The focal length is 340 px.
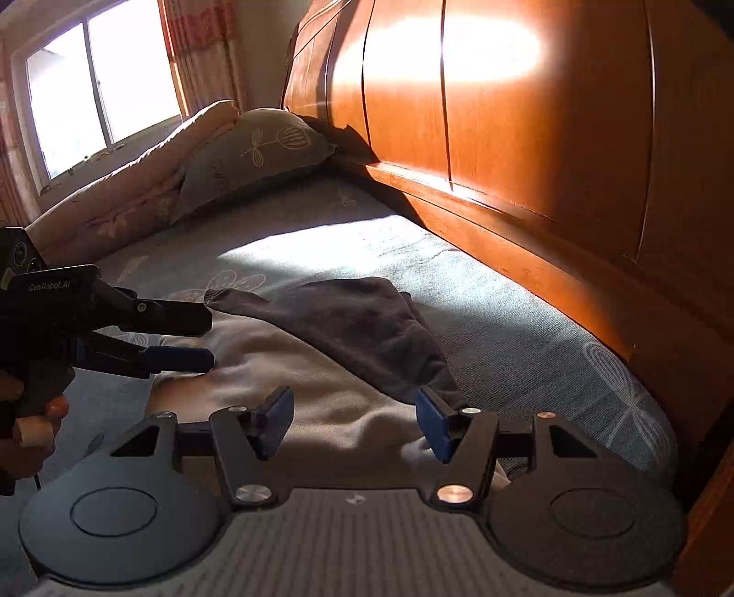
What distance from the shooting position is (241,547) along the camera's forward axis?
0.144 feet

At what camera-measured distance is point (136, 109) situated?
1796 millimetres

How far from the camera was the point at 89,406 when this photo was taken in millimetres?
281

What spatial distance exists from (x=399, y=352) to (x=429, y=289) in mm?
115

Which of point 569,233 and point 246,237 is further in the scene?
point 246,237

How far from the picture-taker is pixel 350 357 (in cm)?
22.5

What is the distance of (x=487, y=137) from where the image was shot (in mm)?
281

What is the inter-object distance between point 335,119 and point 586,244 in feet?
2.163

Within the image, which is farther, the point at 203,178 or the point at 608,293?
the point at 203,178

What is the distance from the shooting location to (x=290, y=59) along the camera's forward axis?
116.8 cm

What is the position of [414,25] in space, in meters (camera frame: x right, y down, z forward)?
(0.078, -0.388, 0.329)

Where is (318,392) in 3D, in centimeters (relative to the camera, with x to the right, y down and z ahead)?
(-1.9, 3.9, 17.4)

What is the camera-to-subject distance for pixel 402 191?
49.1cm

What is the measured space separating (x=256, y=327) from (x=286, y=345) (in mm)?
32

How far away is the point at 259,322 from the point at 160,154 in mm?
848

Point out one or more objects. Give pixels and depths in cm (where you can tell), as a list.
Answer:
- pillow (256, 147): 73.5 cm
- window (100, 83)
- garment (348, 322): 26.2 cm
- headboard (528, 138): 23.5 cm
- rolled quilt (137, 184): 78.9 cm

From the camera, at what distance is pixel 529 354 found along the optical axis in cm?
22.9

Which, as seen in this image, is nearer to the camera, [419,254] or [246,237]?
[419,254]
